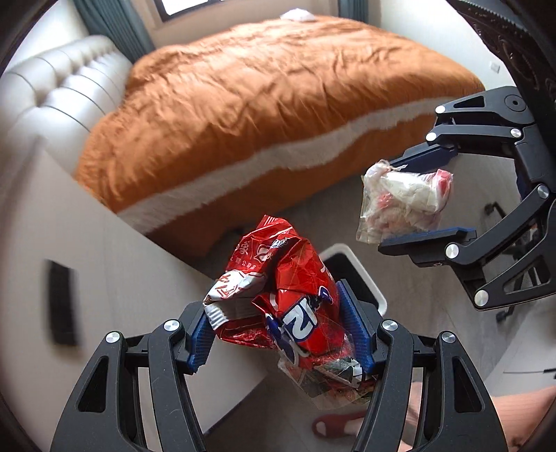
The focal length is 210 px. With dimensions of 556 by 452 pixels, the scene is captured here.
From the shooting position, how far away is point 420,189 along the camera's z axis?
0.309 feet

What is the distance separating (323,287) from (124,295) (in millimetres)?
244

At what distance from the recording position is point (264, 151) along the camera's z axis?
0.494 m

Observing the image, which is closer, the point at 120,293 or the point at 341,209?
the point at 120,293

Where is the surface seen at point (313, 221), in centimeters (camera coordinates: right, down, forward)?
(15.0, -4.9, 89.5)

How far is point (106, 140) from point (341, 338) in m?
0.761

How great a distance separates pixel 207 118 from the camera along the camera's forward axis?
1.496 feet

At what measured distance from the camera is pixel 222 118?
1.500 feet

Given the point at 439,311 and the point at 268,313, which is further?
the point at 439,311

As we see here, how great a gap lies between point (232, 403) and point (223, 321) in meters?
0.333

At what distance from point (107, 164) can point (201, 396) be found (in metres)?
0.607

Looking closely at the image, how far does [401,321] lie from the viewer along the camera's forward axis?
661 millimetres

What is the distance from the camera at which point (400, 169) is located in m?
0.121

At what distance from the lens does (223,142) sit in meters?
0.452

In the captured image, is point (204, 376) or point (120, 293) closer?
point (120, 293)

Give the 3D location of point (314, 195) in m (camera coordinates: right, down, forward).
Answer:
(0.163, -0.168, 0.949)

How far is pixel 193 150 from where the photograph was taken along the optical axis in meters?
0.441

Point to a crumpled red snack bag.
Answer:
(288,299)
